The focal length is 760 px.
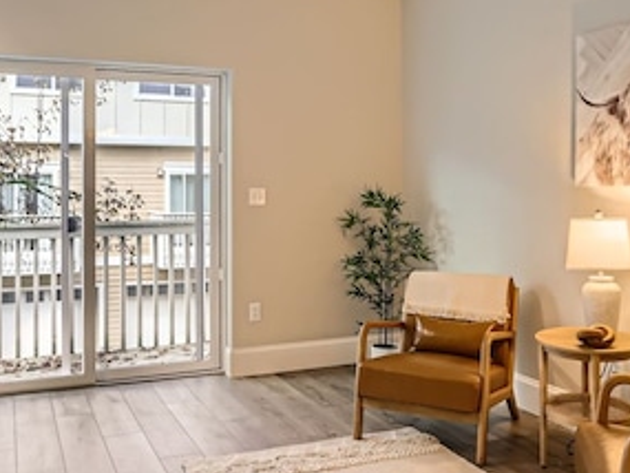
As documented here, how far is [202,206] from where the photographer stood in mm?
5072

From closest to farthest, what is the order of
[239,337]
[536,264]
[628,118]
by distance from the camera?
[628,118] → [536,264] → [239,337]

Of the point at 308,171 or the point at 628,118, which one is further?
the point at 308,171

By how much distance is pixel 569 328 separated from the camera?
12.2 ft

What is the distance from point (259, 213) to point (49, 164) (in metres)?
1.37

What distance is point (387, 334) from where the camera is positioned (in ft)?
17.3

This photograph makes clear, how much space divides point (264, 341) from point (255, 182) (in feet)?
3.54

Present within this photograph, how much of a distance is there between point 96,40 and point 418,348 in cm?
264

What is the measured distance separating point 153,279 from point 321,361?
1.29 meters

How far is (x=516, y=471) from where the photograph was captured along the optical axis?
3.47 meters

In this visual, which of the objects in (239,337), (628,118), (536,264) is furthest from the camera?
(239,337)

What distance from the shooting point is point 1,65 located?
14.5ft

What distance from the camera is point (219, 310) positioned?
516 cm

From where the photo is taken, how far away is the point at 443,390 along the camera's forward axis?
3.61 metres

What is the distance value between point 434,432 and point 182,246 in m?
2.09

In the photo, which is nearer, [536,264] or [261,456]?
[261,456]

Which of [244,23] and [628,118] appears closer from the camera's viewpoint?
[628,118]

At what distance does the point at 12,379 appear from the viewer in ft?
15.2

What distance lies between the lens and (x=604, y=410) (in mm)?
2997

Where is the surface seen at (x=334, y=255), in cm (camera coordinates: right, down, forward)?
(14, 13, 531)

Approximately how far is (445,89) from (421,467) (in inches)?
99.1

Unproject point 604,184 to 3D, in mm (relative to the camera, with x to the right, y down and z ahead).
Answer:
(1414, -258, 3727)

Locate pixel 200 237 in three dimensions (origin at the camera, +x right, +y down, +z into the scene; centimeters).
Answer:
(-78, 0, 510)
